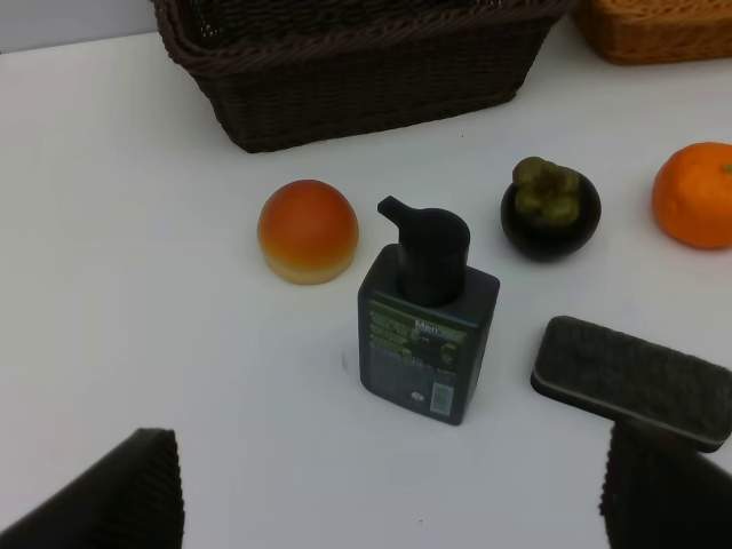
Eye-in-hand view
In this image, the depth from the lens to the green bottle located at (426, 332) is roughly 34.3 centimeters.
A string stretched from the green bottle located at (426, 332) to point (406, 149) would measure 23.1 centimeters.
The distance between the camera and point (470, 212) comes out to 50.1 centimeters.
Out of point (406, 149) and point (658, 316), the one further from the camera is point (406, 149).
